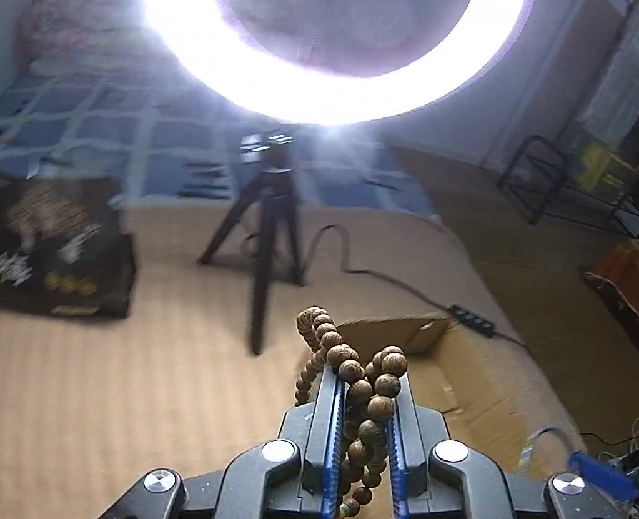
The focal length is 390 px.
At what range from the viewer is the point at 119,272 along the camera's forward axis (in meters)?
0.312

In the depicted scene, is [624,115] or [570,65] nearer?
[624,115]

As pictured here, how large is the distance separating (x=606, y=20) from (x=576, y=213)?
1.290m

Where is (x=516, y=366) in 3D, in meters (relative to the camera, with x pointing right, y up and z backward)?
(0.261, -0.142, -0.450)

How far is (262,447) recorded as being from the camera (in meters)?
0.080

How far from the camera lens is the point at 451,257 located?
60.4 cm

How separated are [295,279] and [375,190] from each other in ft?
1.077

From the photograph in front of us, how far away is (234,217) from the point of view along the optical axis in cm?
37.8

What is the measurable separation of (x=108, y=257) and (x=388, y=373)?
28.3cm

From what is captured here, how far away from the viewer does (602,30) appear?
1.481m

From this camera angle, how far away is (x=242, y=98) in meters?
0.261

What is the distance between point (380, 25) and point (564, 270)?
161.2 cm

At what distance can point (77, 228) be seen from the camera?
0.928 feet

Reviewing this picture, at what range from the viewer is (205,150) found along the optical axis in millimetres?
655

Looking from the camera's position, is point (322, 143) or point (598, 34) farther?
point (598, 34)

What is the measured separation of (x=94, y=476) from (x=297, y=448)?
0.261 m

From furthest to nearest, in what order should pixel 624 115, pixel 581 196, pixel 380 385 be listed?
1. pixel 581 196
2. pixel 624 115
3. pixel 380 385

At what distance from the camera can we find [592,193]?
174.7cm

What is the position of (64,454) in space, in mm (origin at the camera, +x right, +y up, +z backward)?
(-211, -150, -230)

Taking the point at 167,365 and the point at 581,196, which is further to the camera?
the point at 581,196

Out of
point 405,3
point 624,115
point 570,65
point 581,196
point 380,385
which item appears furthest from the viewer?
point 581,196

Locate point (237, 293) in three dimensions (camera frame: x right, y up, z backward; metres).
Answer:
(-0.091, -0.037, -0.418)

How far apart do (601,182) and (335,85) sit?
2.157 metres
